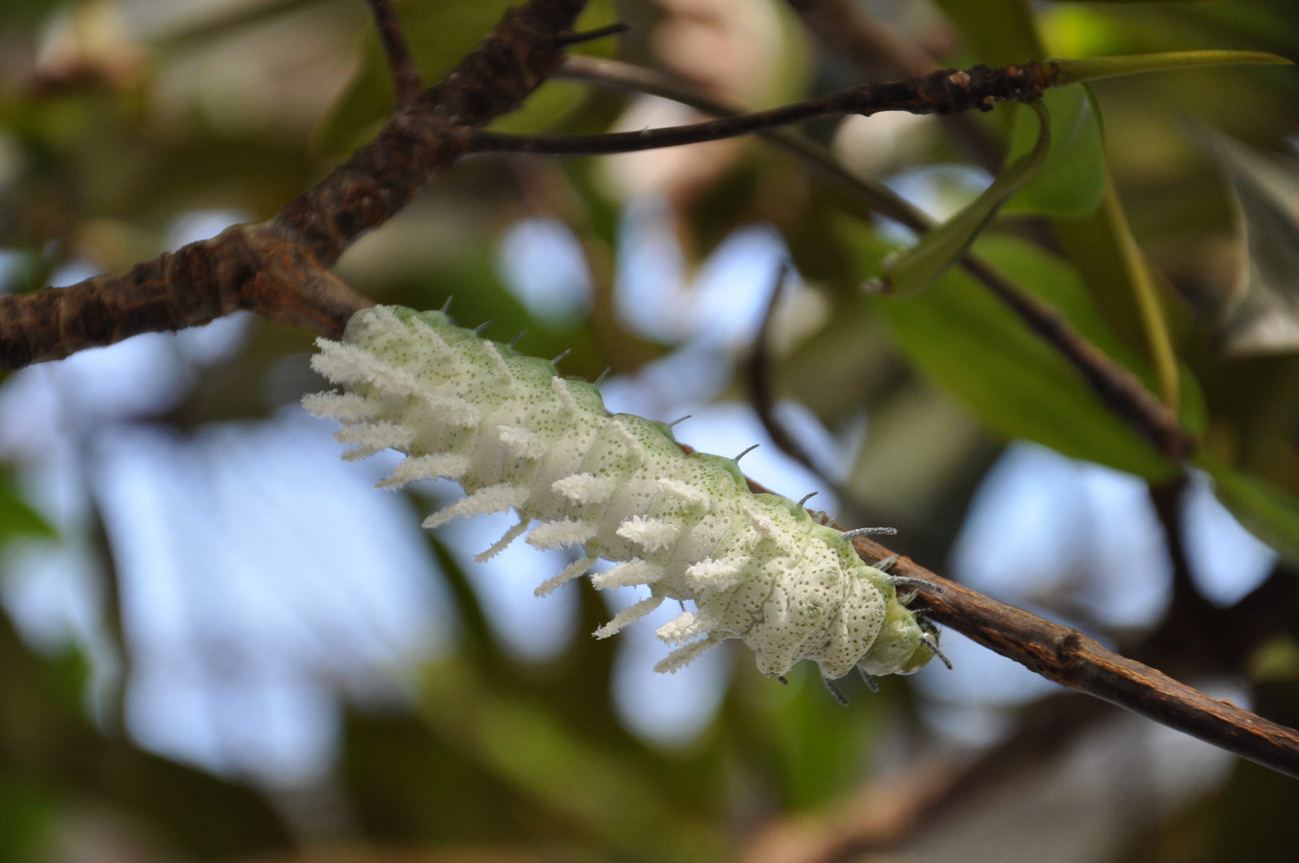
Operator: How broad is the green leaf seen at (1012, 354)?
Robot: Approximately 1.3 inches
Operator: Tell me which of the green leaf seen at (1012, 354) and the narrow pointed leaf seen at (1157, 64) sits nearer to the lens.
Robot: The narrow pointed leaf
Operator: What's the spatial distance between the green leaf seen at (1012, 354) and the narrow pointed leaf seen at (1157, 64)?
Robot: Approximately 3.9 inches
